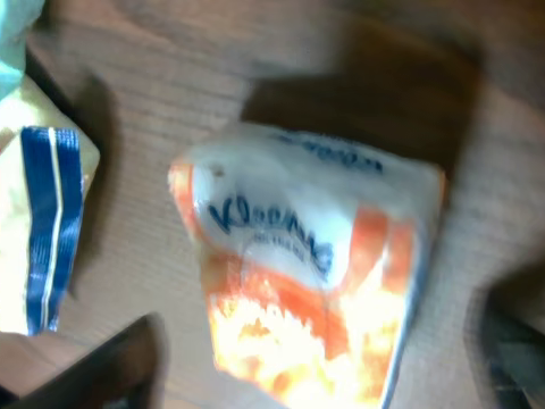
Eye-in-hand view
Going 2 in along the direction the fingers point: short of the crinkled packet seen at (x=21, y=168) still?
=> no
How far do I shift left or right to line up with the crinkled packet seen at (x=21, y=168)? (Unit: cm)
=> 7.8 cm to the left
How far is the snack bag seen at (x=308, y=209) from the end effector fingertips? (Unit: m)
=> approx. 0.042 m
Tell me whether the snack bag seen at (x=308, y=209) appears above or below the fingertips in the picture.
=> above
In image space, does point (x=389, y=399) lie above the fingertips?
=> no
